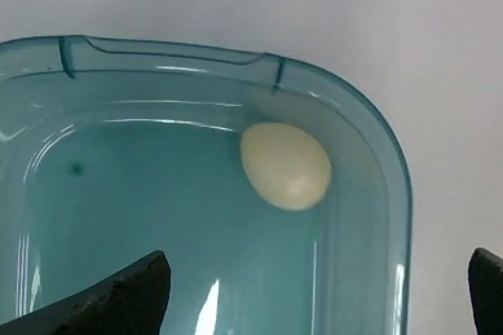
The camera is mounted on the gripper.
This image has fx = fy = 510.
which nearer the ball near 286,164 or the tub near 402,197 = The ball.
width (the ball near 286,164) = 5.4 cm.
